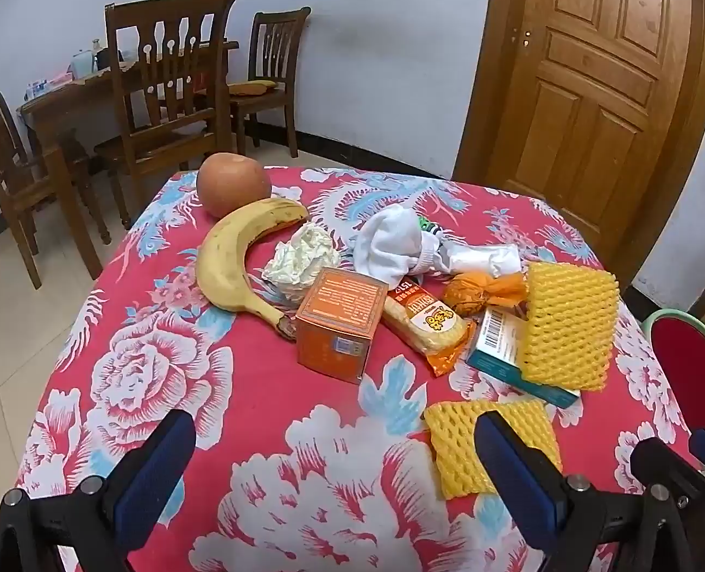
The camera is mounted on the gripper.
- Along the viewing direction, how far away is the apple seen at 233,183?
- Roughly 28.9 cm.
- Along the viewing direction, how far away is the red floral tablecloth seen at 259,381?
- Roughly 19.5 cm.
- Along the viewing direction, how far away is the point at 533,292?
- Roughly 19.1 cm.
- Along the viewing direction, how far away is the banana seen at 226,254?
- Roughly 23.5 cm.
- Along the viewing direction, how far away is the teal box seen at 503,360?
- Roughly 20.3 cm.
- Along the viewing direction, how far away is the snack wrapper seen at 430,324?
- Roughly 21.5 cm.
